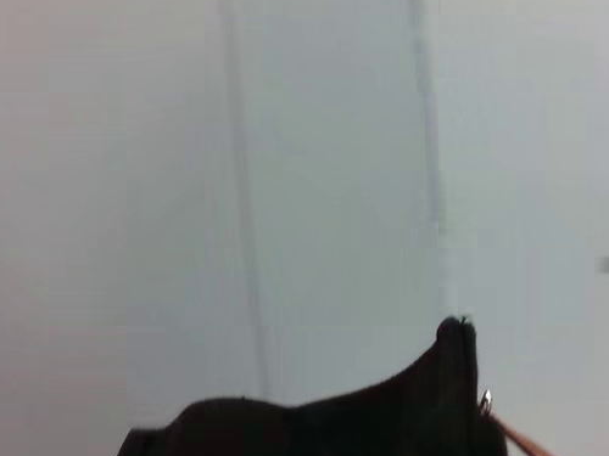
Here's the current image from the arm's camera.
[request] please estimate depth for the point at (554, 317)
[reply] About 92.8 cm.
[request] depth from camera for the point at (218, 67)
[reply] Its depth is about 61.9 cm.
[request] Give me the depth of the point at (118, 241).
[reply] Estimated at 56.1 cm.
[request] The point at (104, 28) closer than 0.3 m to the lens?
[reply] no
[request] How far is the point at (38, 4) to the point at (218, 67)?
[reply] Just about 14.7 cm.
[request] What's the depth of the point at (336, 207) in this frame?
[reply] 76.7 cm, roughly.
